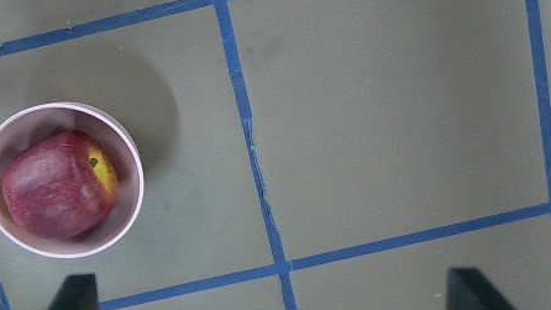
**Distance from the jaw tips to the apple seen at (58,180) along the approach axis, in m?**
Approx. 0.251 m.

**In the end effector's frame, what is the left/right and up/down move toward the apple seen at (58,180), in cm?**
13.6 cm to the left and 4.3 cm down.

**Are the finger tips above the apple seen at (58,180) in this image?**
No.

